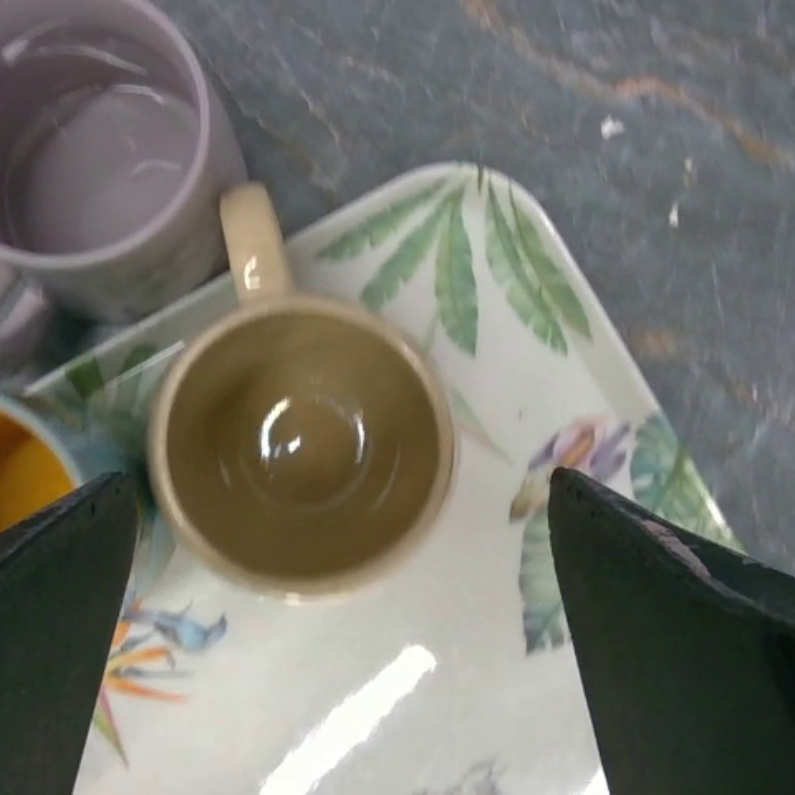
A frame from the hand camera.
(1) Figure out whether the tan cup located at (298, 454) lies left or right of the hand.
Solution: left
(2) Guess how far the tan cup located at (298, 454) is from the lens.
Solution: 28.8 cm
